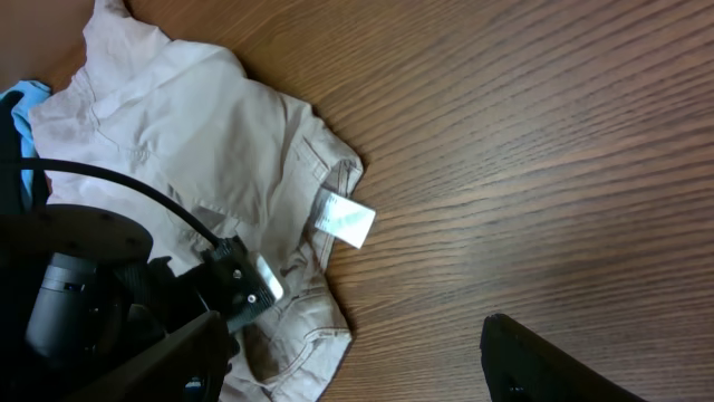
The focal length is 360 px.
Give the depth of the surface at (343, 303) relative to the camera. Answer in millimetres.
330 millimetres.

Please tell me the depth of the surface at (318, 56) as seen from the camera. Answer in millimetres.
344 millimetres.

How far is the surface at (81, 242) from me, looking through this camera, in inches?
6.5 inches.

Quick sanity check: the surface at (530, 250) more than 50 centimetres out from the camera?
No.

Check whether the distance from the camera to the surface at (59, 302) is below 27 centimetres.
Yes.

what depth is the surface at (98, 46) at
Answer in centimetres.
47.2 centimetres.

